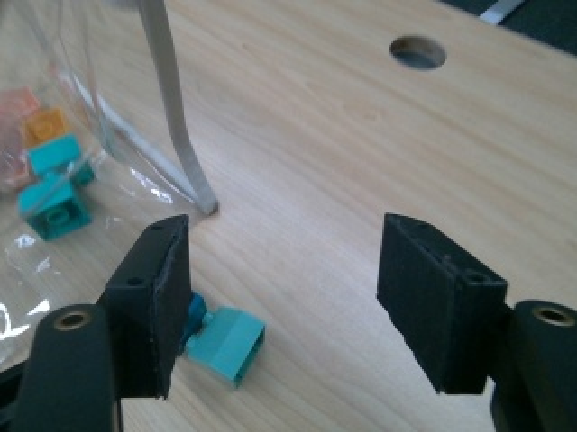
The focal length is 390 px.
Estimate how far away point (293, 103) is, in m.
0.315
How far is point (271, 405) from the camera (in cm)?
20.0
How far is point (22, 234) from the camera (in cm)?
25.3
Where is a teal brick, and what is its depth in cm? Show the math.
Position in the image: (224, 341)
Endpoints: (210, 367), (243, 312)
Span in pixels = sqrt((243 - 210)^2 + (367 - 312)^2) = 64 px
True span: about 3.0 cm
Depth = focal length * true span / span in pixels = 390 * 3.0 / 64 = 18.3 cm
